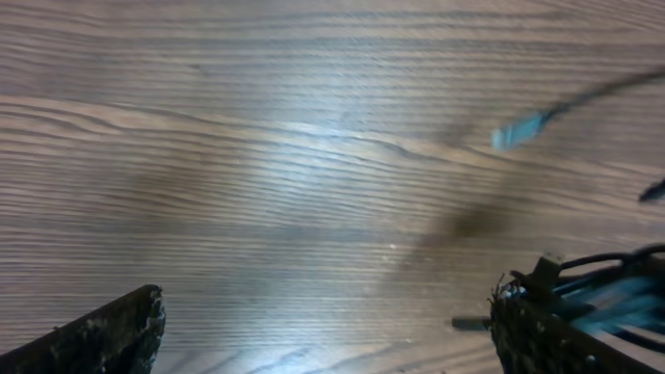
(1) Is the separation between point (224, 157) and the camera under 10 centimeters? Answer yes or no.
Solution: No.
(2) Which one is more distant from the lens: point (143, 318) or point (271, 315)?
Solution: Point (271, 315).
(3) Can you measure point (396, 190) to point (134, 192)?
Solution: Approx. 18.0 centimeters.
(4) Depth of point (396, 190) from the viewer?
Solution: Approx. 25.7 centimeters.
